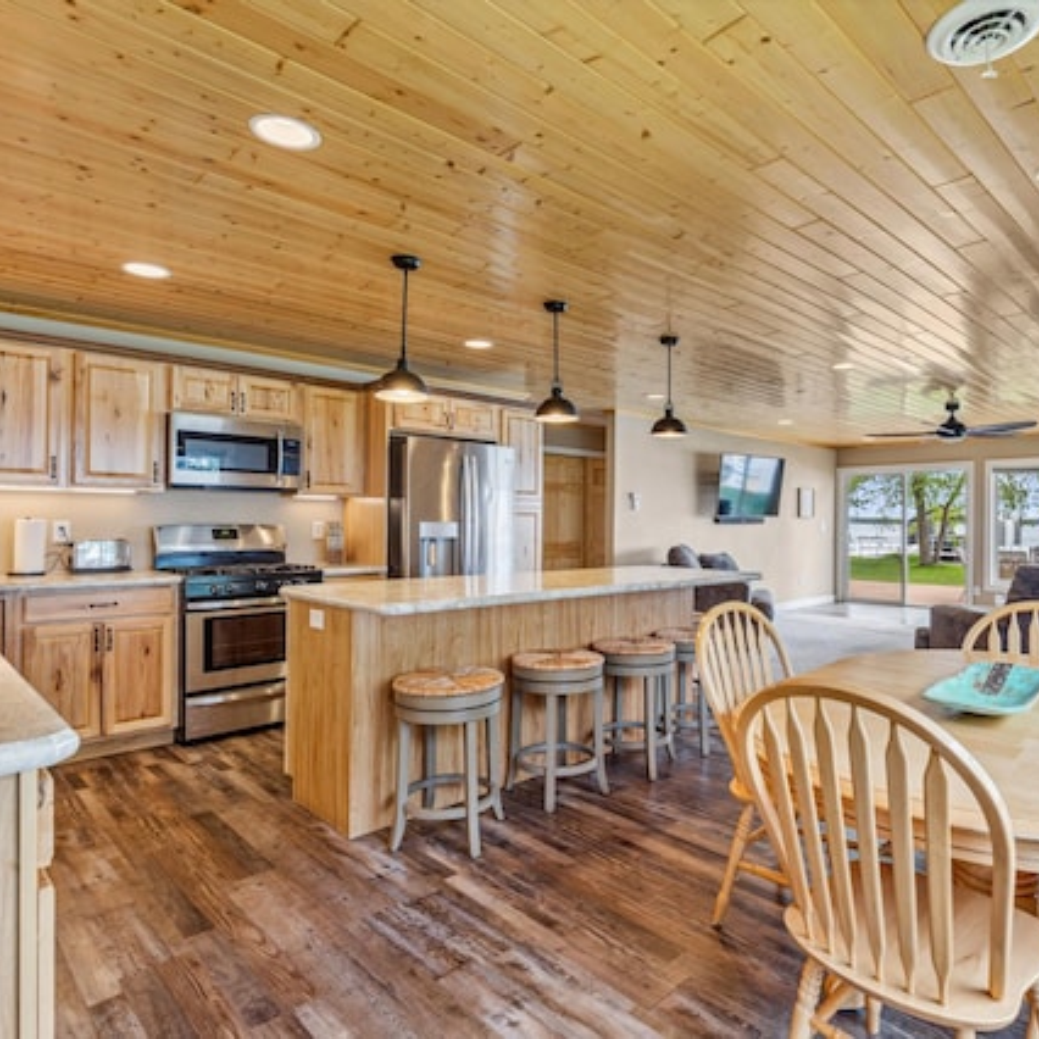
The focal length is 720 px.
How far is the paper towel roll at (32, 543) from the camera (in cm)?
378.3
